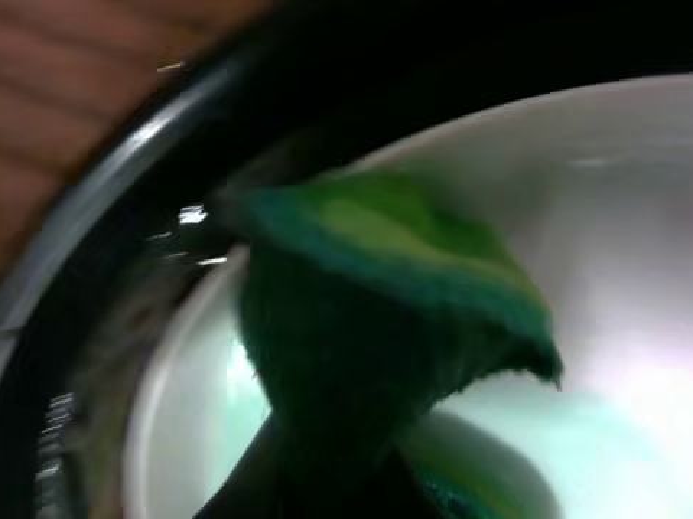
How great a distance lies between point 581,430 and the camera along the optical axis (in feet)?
0.374

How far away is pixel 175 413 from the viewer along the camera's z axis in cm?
11.3

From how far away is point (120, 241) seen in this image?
0.093 meters

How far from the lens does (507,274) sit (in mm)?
99

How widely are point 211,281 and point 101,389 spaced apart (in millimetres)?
40

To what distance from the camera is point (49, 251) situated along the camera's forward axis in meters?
0.093

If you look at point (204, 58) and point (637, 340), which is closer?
point (204, 58)

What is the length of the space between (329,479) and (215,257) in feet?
0.159

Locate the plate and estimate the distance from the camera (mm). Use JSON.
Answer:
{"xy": [666, 216], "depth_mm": 97}

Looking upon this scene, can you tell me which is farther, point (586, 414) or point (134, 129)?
point (586, 414)

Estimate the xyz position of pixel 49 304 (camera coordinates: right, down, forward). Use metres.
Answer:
(-0.064, 0.010, 0.097)

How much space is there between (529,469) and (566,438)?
0.039ft

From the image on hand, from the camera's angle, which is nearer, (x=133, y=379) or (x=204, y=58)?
(x=204, y=58)

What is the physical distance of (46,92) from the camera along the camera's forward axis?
90mm

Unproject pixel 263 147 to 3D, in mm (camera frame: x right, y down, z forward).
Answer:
(-16, -21, 89)

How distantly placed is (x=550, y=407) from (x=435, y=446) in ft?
0.094

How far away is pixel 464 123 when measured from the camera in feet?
0.294

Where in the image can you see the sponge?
[391, 302]

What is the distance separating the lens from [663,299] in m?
0.103
